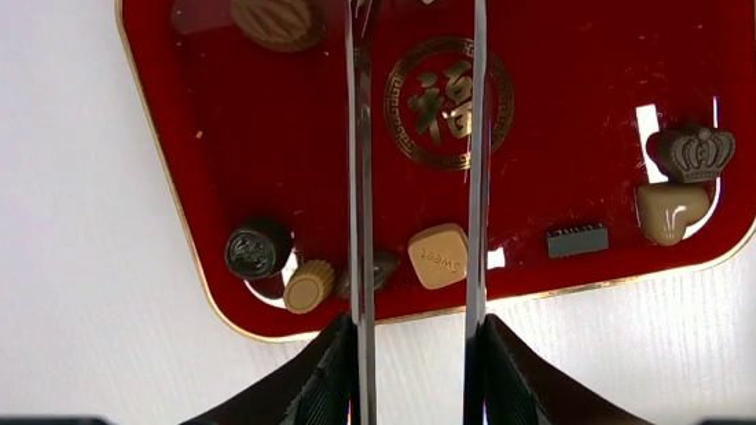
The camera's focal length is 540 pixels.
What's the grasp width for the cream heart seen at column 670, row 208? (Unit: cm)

2.7

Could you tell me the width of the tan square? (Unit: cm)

2.4

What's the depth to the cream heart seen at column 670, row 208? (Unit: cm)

22.4

